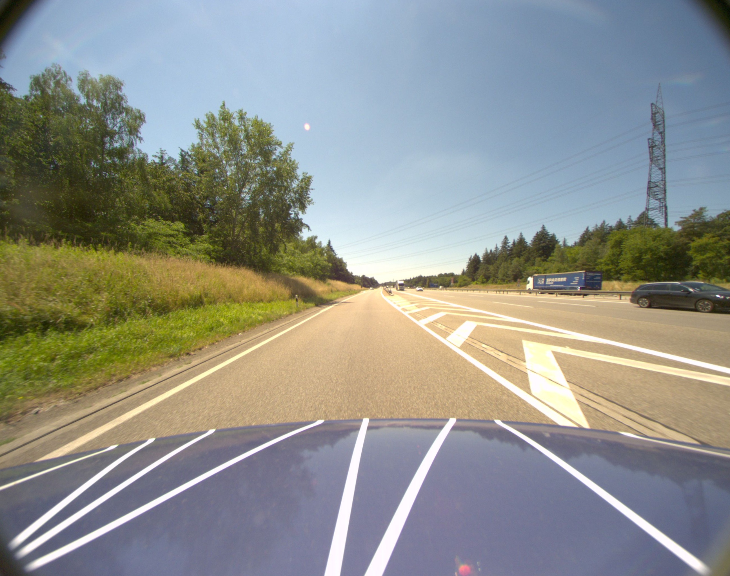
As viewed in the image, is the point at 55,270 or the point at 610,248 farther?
the point at 610,248

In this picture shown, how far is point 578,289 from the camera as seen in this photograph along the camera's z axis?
42.0m

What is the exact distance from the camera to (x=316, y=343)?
7851 mm

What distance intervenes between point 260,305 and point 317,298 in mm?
13833

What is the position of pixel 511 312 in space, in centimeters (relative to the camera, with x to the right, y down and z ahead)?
(939, 138, 1659)

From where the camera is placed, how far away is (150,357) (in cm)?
579

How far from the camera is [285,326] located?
1150 cm

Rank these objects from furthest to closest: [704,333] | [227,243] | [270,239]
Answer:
1. [227,243]
2. [270,239]
3. [704,333]

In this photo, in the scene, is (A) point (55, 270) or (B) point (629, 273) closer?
(A) point (55, 270)

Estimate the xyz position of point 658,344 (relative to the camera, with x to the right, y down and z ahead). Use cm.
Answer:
(801, 148, 704)

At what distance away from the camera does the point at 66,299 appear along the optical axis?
19.8ft

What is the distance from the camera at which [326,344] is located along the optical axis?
7.63 metres

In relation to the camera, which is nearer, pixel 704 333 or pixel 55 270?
pixel 55 270

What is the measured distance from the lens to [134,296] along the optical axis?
7.56m

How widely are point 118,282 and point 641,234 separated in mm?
94112

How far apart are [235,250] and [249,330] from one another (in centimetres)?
2034

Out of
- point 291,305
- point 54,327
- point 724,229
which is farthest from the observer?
point 724,229

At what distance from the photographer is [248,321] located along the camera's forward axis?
11077 mm

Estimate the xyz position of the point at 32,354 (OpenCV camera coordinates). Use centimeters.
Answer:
(-588, 113, 451)

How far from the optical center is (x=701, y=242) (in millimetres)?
47906

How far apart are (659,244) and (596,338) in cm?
7925

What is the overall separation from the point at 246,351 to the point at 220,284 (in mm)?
7056

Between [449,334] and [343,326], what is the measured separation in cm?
433
